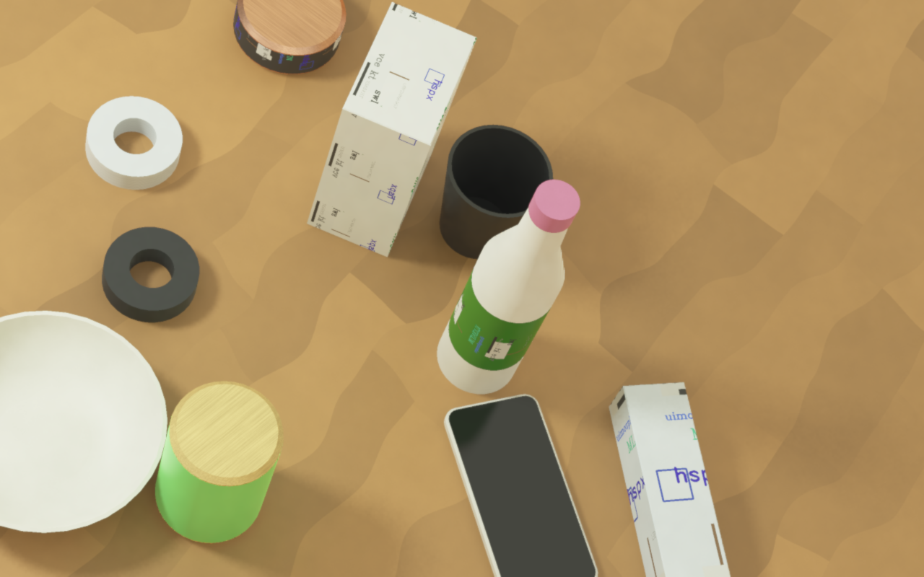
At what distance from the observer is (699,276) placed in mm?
1581

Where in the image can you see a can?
[218,461]

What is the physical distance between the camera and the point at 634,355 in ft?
5.034

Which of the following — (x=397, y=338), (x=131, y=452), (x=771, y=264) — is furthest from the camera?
(x=771, y=264)

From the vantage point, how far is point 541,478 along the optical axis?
145.9 cm

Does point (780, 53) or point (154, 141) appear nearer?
point (154, 141)

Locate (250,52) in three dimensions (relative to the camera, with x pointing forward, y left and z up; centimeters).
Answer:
(157.4, 16.4, 18.3)

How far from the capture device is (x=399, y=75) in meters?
1.412

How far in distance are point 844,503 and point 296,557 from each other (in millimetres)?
416

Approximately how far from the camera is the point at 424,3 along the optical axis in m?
1.647

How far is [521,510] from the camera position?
4.737 ft

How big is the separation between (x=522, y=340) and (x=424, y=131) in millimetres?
161

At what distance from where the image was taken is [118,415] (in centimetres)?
140.8

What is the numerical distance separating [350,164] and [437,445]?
212 millimetres

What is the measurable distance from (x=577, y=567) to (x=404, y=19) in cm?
40.6

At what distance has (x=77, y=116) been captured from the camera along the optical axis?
1.526m

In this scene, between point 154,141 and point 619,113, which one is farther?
point 619,113

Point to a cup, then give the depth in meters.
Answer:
[490, 182], 1.551 meters

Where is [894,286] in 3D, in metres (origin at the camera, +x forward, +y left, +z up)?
(1.618, -0.344, 0.001)
